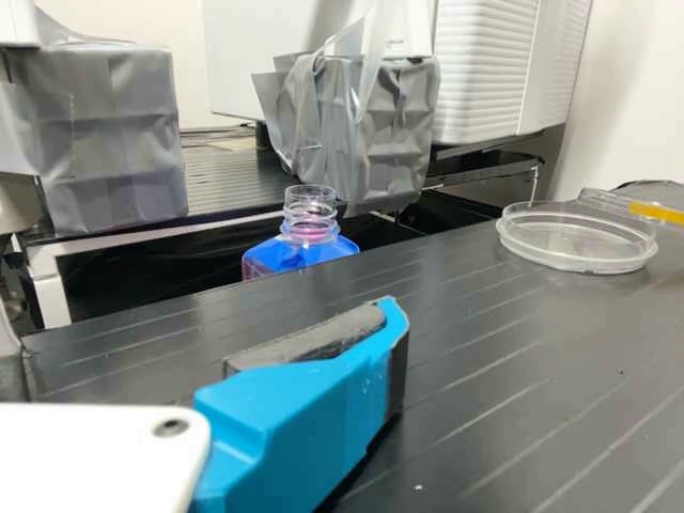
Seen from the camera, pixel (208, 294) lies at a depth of 23.5 centimetres.
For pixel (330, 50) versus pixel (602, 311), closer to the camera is pixel (602, 311).
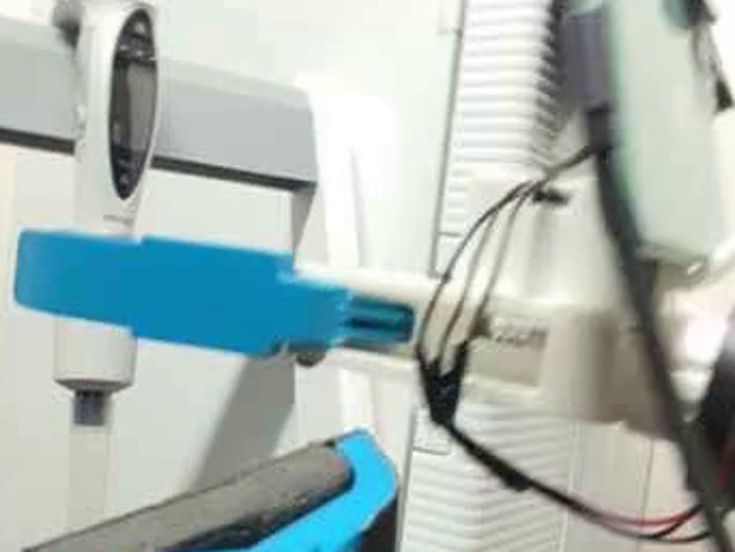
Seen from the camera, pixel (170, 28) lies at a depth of 57.8 centimetres.
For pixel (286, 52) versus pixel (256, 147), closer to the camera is pixel (256, 147).
